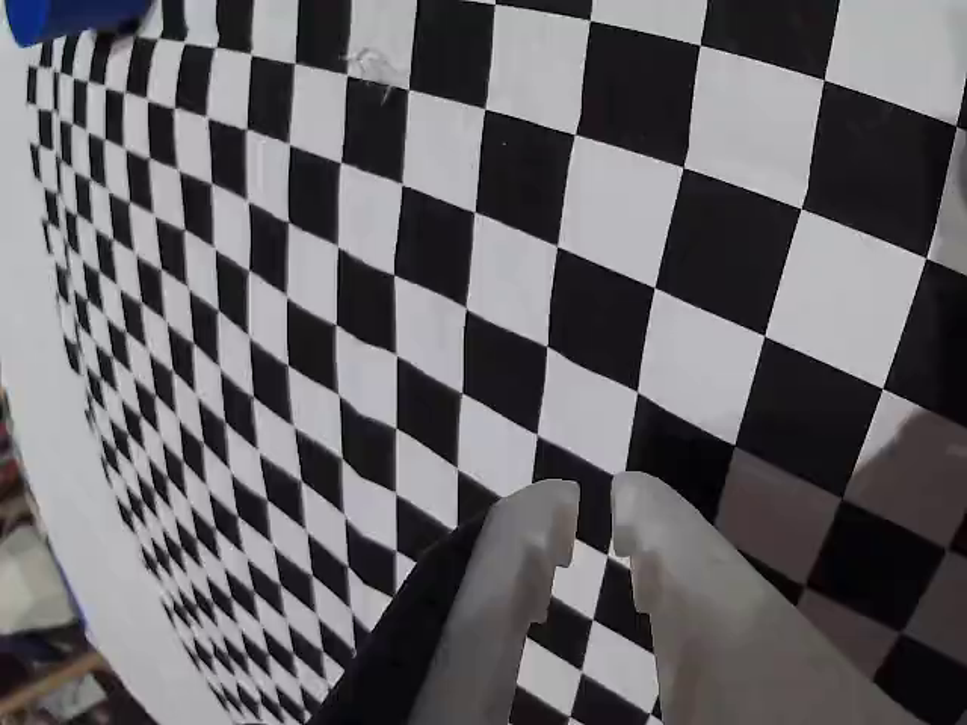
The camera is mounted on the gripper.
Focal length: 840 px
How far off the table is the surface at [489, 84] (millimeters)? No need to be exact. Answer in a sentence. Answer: Relative to the table, the height of the surface at [489, 84] is 0 mm.
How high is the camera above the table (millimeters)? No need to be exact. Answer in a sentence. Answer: The camera is 110 mm above the table.
